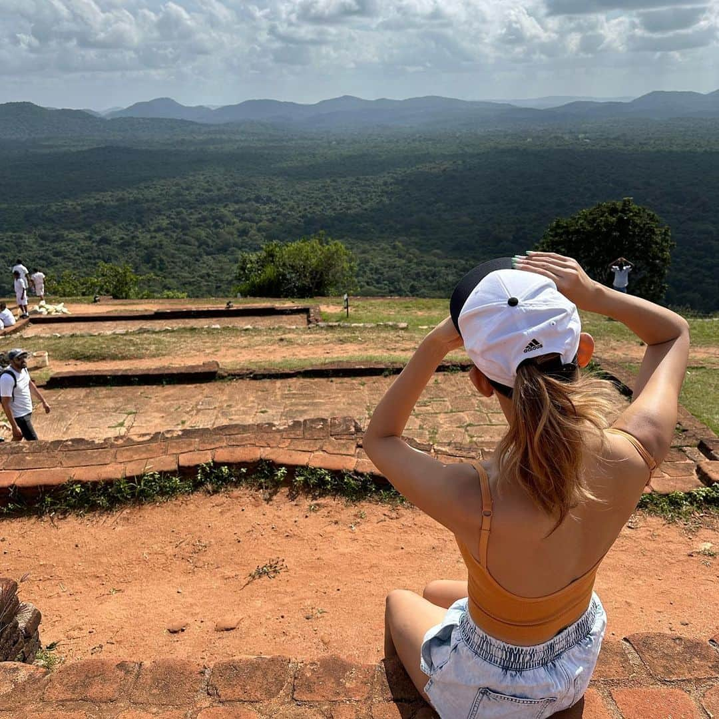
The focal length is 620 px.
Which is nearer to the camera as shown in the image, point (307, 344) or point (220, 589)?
point (220, 589)

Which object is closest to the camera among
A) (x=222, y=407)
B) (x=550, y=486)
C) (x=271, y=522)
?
(x=550, y=486)

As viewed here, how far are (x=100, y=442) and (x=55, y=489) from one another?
2.13 feet

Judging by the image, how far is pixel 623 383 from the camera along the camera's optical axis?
24.0 ft

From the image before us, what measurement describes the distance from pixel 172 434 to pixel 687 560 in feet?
12.8

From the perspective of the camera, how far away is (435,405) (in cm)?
710

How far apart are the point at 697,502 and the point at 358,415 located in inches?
142

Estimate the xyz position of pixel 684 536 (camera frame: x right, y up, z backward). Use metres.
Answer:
(2.06, -1.12, -3.95)

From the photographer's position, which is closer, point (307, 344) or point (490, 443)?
point (490, 443)

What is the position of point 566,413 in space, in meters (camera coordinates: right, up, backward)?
(0.46, -0.12, -1.40)

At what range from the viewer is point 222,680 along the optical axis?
7.70 ft

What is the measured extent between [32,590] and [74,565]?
0.27 metres

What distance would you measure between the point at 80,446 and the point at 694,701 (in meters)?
4.43

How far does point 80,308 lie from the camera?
18.2 meters

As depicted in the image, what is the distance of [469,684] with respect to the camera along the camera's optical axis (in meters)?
1.80

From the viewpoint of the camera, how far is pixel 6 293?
47.9m

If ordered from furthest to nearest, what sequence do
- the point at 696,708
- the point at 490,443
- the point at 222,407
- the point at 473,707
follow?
the point at 222,407 → the point at 490,443 → the point at 696,708 → the point at 473,707

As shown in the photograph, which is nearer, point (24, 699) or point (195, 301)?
point (24, 699)

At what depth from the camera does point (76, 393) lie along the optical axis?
8156 mm

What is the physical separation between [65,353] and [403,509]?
8.68 m

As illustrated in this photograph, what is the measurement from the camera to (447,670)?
186 cm

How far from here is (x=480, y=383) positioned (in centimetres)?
161

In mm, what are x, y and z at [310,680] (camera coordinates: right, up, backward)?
(-182, -1194, -2318)
